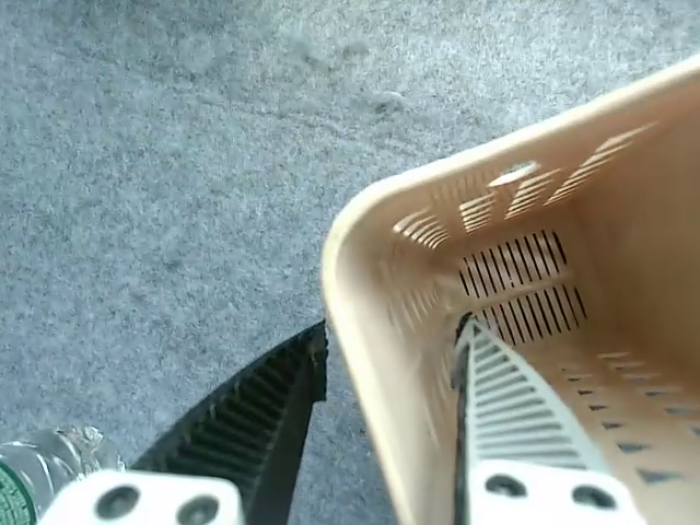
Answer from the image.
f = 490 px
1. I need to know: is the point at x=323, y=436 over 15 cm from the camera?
yes
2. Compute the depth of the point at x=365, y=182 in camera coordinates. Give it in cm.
About 25.1 cm from the camera.
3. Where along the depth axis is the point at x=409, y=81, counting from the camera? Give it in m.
The point at x=409, y=81 sits about 0.246 m away.
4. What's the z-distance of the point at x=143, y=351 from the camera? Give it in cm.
28.3 cm, roughly.
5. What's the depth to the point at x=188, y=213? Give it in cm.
Looks like 27.6 cm.
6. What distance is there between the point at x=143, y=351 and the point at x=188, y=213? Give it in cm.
My estimate is 8.3 cm.
